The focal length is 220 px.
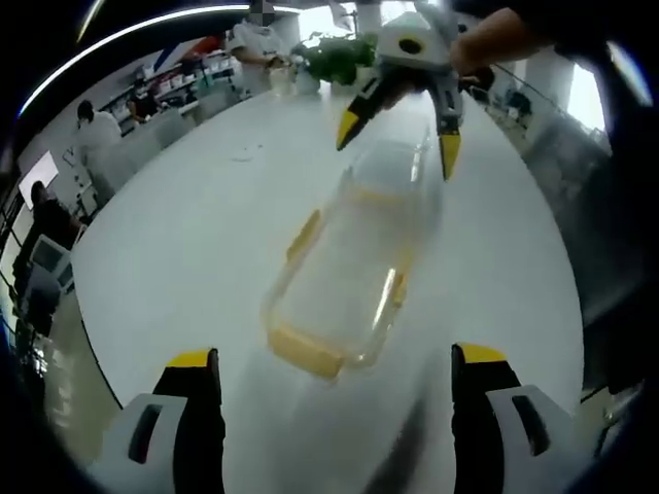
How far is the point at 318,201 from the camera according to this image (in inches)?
10.79

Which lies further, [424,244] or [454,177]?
[454,177]

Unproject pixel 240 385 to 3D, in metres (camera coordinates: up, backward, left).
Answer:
(-0.115, -0.142, 0.079)

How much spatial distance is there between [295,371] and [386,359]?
0.238ft

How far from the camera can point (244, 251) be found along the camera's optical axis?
0.760ft

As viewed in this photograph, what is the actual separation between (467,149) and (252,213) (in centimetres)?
42.3

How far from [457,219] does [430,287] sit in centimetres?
10.7

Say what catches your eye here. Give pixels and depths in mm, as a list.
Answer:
- round white table [185,237]: 258 mm

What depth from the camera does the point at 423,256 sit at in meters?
0.209

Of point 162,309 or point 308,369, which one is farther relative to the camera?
point 162,309

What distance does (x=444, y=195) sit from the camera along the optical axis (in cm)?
26.8

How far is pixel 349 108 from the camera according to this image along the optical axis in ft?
0.706

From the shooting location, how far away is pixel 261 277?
0.208 metres

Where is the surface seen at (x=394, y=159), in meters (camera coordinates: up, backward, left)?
(0.146, -0.334, -0.098)

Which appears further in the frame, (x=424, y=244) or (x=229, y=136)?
(x=229, y=136)

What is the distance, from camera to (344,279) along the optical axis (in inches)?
7.86

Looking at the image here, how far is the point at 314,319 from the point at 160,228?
31.2 centimetres

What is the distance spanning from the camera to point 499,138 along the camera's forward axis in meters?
0.420
